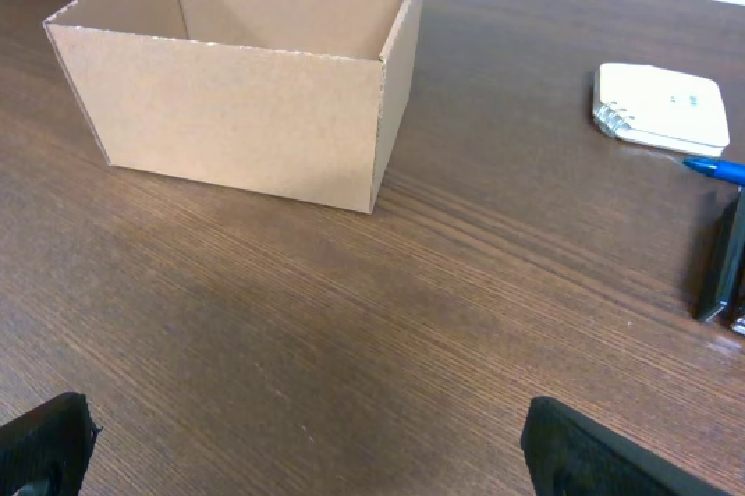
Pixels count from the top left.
Does aligning the hand with the box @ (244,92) involve moving right? True or false? Answer: false
After going 14 cm forward, am I still short of the box? True or false? Answer: true
Using the camera on the wrist, should the hand be nudged up or down to point right at the box? Answer: up
